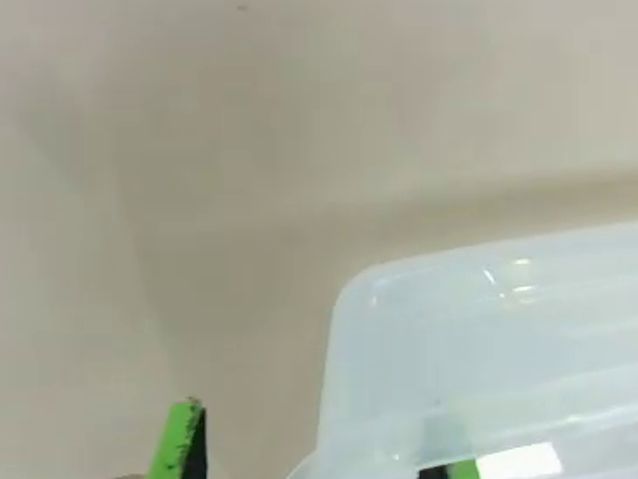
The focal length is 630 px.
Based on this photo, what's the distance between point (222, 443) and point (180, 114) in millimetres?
140mm.
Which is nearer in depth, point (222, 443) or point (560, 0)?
Point (560, 0).
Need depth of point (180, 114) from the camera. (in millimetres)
184mm.
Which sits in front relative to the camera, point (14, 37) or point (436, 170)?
Point (14, 37).
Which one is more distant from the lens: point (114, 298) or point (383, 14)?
Point (114, 298).
